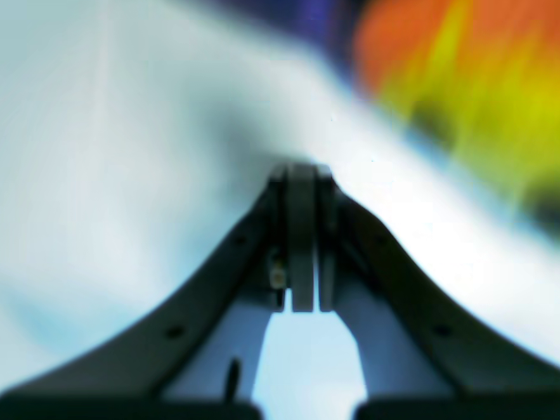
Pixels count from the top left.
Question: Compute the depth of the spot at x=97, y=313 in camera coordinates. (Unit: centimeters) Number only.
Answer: 14.6

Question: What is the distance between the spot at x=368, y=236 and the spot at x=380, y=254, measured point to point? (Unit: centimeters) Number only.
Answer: 0.8

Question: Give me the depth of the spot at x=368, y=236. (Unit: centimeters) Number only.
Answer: 8.4

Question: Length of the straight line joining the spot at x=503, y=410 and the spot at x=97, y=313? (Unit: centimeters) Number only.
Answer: 14.8

